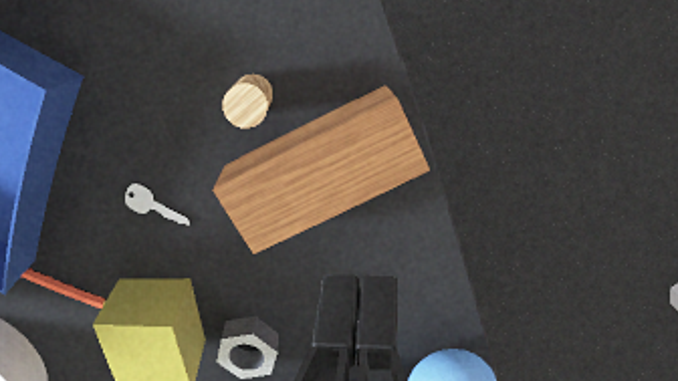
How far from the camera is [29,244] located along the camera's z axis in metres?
0.272

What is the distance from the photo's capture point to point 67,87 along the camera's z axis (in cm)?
23.4

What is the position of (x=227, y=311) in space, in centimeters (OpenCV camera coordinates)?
(-7.8, 8.4, 31.6)

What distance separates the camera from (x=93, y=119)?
261 millimetres

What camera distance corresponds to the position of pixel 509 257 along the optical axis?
143.5 cm

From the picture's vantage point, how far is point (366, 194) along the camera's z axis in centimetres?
24.6

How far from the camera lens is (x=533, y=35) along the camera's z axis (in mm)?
1173

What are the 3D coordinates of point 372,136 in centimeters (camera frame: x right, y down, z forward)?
(1.7, -2.7, 23.5)

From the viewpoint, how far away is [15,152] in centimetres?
26.1

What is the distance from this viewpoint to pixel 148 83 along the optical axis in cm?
25.5

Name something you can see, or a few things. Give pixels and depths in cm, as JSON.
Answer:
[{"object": "nut", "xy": [249, 359], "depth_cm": 32.2}, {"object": "block", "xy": [319, 170], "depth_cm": 24.0}, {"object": "key", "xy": [150, 202], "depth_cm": 28.0}, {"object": "cylinder", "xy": [247, 101], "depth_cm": 23.0}, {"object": "pencil", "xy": [65, 289], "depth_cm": 29.6}]
